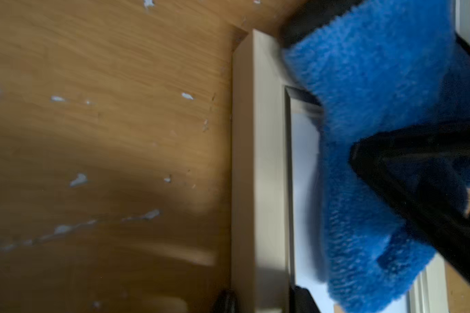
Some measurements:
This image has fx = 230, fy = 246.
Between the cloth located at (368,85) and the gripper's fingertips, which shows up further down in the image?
the gripper's fingertips

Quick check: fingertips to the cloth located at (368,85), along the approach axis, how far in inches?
1.6 in

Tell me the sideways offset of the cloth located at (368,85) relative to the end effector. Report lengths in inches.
1.9 in right

